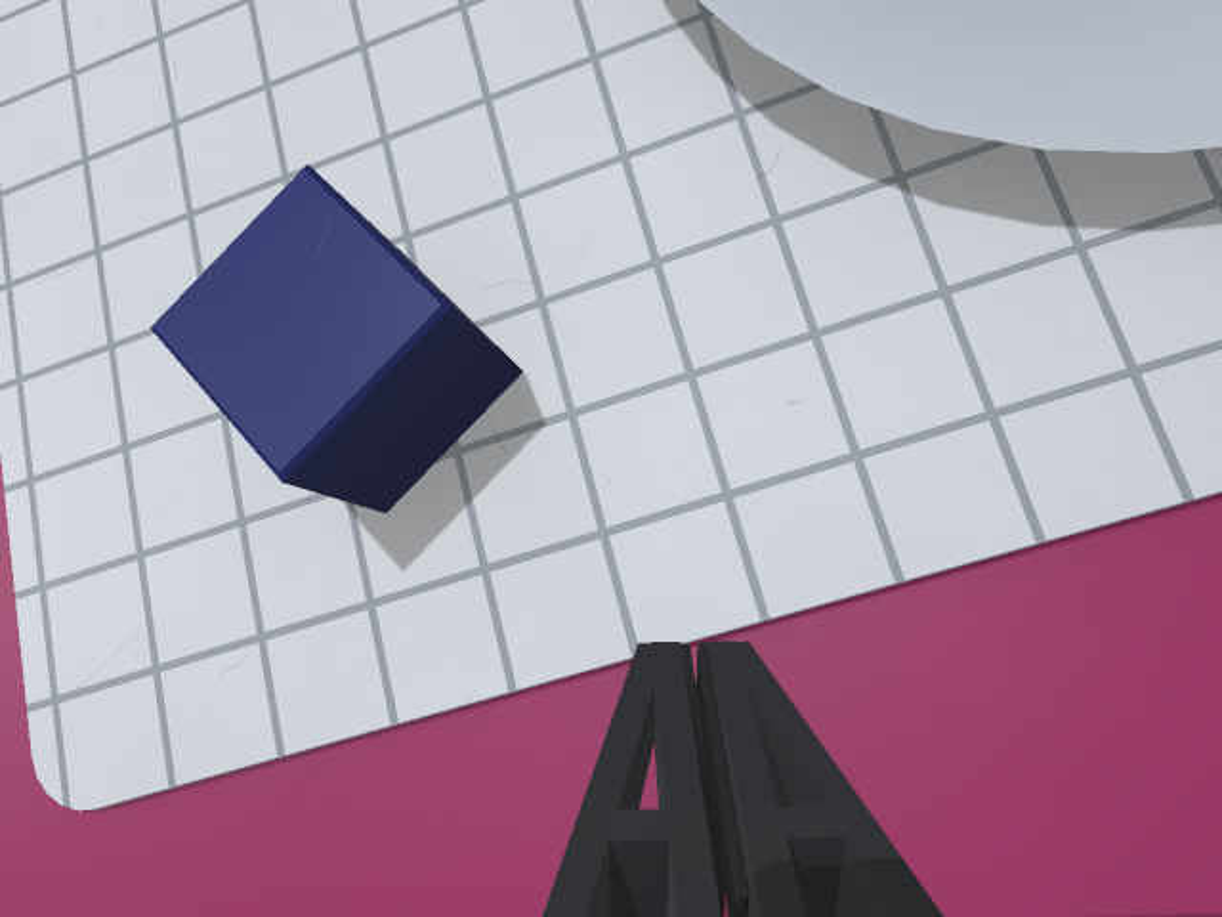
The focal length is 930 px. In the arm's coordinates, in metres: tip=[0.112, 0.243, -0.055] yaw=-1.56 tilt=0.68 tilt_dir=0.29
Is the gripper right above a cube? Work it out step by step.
Cube: pixel (333, 350)
Spot straight below the gripper: (718, 660)
Offset right in the picture ≈ -0.046 m
Offset up in the picture ≈ 0.041 m
Picture right, in the arm's axes = (cos(yaw), sin(yaw)) = (cos(-1.56), sin(-1.56)) = (0.011, -1.000)
Picture up, in the arm's axes = (-sin(yaw), cos(yaw)) = (1.000, 0.011)
Move = offset right × picture right + offset up × picture up = -0.046 × (0.011, -1.000) + 0.041 × (1.000, 0.011) = (0.040, 0.046) m
Target = tip + move = (0.112, 0.243) + (0.040, 0.046) = (0.152, 0.289) m
Length of the move = √(0.040² + 0.046²) = 0.061 m
Lined up (within 0.02 m)? 0.061 ≥ 0.02, so no
